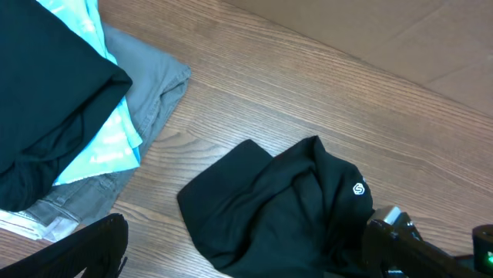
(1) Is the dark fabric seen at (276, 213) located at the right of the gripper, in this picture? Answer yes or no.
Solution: Yes.
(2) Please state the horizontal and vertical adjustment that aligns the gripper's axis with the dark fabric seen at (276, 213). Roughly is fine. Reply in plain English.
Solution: To line the gripper up with the dark fabric seen at (276, 213) in its own frame, it should move 4 cm right and 20 cm down.
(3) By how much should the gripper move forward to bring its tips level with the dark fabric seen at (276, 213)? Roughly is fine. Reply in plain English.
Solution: The approach depth from the fingertips to the dark fabric seen at (276, 213) is about 22 cm.
